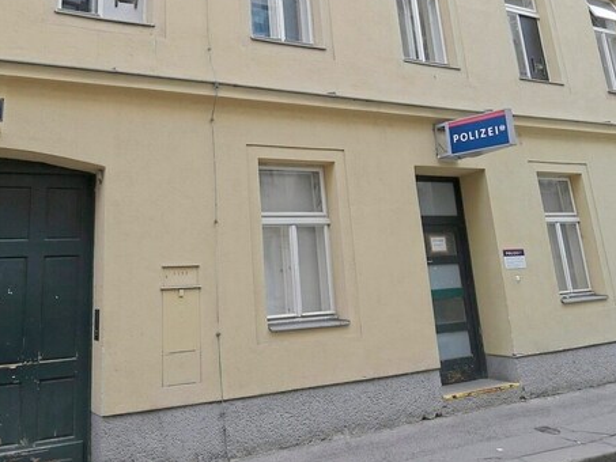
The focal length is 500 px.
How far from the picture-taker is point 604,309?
8303 millimetres

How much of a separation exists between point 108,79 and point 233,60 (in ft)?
5.11

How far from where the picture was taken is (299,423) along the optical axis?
5501 mm

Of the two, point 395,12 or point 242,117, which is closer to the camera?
point 242,117

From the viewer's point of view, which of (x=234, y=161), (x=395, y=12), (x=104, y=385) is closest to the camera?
(x=104, y=385)

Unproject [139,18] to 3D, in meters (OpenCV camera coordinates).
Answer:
(-1.98, -2.48, 5.70)

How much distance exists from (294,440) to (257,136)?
351 centimetres

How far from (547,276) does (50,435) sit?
22.8 ft

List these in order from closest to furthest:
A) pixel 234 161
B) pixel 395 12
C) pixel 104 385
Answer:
1. pixel 104 385
2. pixel 234 161
3. pixel 395 12

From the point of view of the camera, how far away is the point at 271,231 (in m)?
6.17

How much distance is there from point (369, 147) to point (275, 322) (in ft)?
8.71

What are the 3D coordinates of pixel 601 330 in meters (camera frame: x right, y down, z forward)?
(4.47, 1.55, 8.18)

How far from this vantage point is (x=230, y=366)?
523 cm

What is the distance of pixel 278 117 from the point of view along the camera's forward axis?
617 centimetres

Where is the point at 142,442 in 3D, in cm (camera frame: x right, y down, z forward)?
(-162, 206, 468)

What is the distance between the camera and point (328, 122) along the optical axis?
257 inches

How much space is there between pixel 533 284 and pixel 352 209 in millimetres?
3182

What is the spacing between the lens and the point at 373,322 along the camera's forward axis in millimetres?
6210

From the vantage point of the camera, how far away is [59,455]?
4634 mm

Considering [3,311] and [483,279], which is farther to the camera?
[483,279]

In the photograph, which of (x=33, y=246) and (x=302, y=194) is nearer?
(x=33, y=246)

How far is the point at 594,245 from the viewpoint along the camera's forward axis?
857 centimetres

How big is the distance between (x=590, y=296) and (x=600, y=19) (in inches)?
223
